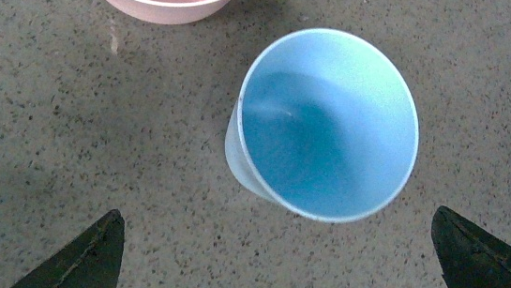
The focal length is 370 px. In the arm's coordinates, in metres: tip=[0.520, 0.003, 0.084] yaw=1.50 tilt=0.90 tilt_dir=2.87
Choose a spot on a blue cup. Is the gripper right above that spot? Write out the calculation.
Blue cup: at (346, 146)
Where the gripper would land: (207, 244)
Error right in the image ≈ 0.060 m
Error up in the image ≈ 0.046 m
Image right, in the arm's axes = (cos(yaw), sin(yaw)) = (cos(1.50), sin(1.50)) = (0.071, 0.997)
Image up, in the arm's axes = (-sin(yaw), cos(yaw)) = (-0.997, 0.071)
Move = error right × image right + error up × image up = 0.060 × (0.071, 0.997) + 0.046 × (-0.997, 0.071) = (-0.042, 0.063) m
Goal = tip + move = (0.520, 0.003) + (-0.042, 0.063) = (0.478, 0.066) m
Distance to move = √((-0.042)² + 0.063²) = 0.076 m
Lined up (within 0.02 m)? 0.076 ≥ 0.02, so no
